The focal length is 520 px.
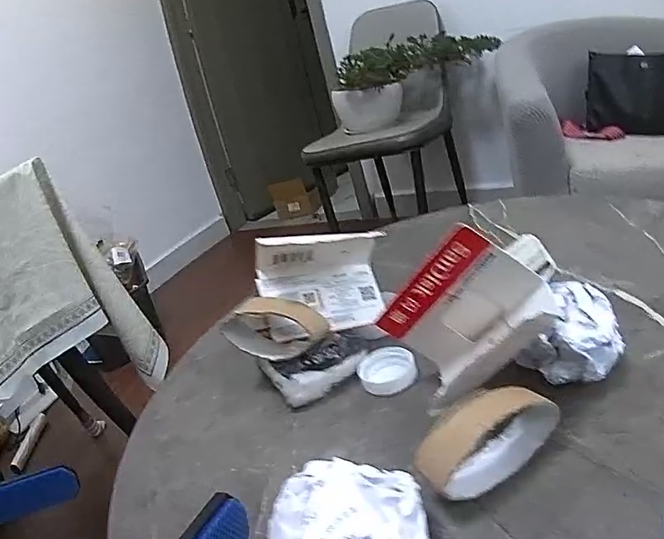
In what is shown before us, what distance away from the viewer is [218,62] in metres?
2.47

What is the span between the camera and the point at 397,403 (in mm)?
258

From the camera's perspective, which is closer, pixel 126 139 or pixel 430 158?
pixel 430 158

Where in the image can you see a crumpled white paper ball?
(346, 526)

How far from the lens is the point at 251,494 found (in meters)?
0.23

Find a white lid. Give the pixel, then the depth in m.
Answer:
[386, 370], 0.278 m

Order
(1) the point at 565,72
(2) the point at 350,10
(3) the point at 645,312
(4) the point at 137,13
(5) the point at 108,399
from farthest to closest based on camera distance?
(4) the point at 137,13
(2) the point at 350,10
(1) the point at 565,72
(5) the point at 108,399
(3) the point at 645,312

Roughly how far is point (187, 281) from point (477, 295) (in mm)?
2107

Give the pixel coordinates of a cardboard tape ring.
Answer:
(489, 440)

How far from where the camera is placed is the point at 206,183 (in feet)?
8.41

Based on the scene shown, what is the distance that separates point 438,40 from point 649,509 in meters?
1.55

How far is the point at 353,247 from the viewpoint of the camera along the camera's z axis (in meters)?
0.33

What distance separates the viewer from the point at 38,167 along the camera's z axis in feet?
2.30

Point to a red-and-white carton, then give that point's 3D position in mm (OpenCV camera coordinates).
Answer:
(458, 314), at (61, 22, 246)

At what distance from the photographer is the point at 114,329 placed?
79.6 centimetres

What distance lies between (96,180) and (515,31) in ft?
5.65

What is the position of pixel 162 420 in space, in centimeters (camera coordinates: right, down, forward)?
(-11.4, 9.3, 31.6)

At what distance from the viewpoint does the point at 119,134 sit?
2135mm

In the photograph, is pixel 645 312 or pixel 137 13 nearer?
pixel 645 312

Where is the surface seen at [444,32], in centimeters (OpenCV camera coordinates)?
(33.8, -82.1, 161.9)

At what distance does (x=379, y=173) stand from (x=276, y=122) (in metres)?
1.06
